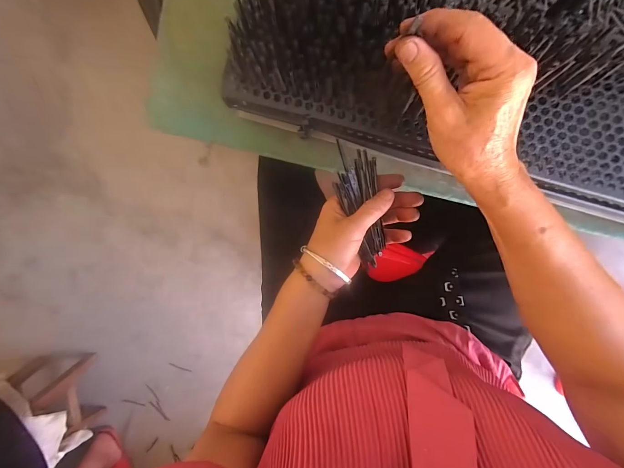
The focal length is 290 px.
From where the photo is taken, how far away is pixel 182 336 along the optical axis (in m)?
1.11

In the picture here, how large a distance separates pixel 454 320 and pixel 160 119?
1.615 feet

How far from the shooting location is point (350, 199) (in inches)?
11.67

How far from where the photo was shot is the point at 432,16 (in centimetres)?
18.8

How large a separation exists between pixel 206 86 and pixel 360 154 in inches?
9.81

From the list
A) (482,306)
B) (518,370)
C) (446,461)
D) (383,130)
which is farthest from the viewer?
(482,306)

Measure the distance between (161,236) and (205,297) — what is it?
0.31 m

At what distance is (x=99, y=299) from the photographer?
3.891 ft

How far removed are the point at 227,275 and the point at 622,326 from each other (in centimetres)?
95.8

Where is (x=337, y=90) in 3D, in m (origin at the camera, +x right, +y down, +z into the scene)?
(0.025, -0.144, 0.289)

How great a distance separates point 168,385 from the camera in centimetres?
110.4

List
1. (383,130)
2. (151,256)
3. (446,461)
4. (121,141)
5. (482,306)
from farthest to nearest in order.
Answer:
(121,141) → (151,256) → (482,306) → (383,130) → (446,461)

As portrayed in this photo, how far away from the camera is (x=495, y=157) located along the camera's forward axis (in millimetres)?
208

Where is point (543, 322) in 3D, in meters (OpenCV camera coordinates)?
(0.201, 0.077, 0.251)

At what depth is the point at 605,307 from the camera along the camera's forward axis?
0.22m

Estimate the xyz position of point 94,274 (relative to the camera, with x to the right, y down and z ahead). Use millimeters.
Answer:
(-916, 170, 1178)

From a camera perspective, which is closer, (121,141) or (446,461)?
(446,461)

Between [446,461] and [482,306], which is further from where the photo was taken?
[482,306]

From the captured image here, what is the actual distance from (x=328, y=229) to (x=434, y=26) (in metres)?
0.17

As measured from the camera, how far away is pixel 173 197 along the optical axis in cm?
105.5

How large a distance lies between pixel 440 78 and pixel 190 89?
0.33 meters

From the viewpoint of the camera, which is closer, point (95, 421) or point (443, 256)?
point (443, 256)

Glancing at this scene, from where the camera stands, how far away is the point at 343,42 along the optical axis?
26.8 centimetres
